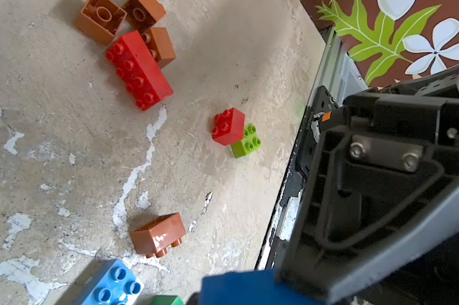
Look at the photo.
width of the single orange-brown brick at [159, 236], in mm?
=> about 27 mm
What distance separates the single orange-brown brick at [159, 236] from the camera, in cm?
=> about 26.2 cm
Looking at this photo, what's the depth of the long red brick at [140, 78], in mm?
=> about 293 mm
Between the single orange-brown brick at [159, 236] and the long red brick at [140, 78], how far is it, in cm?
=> about 13.2 cm
